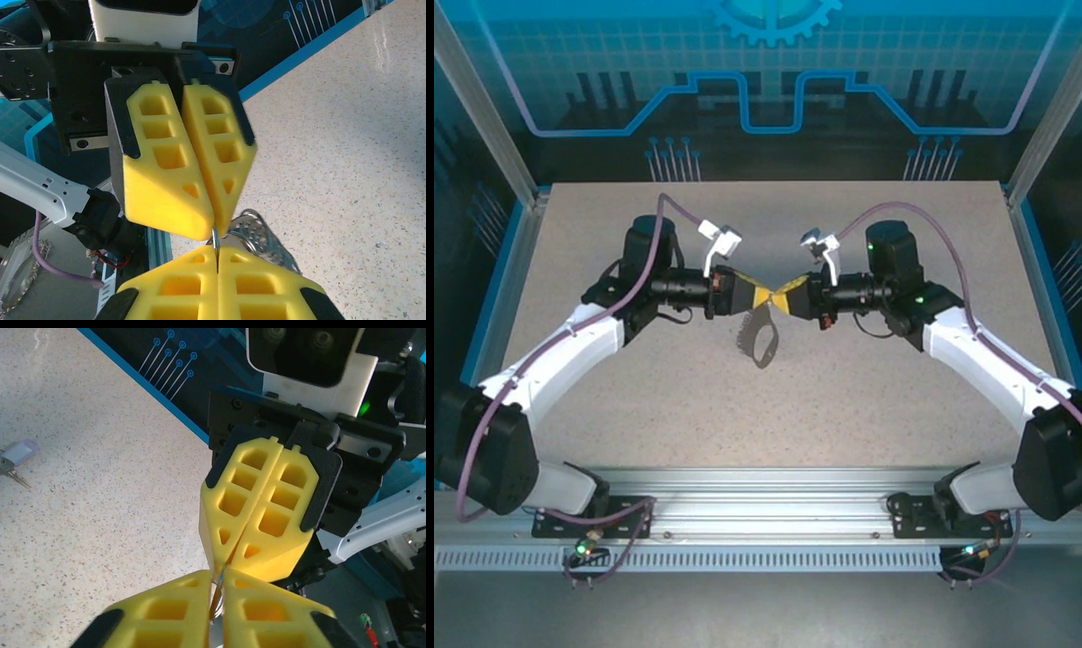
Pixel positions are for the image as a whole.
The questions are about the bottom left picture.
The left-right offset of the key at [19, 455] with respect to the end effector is 26.5 centimetres left.
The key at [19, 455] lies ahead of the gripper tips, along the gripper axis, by 25.2 centimetres.
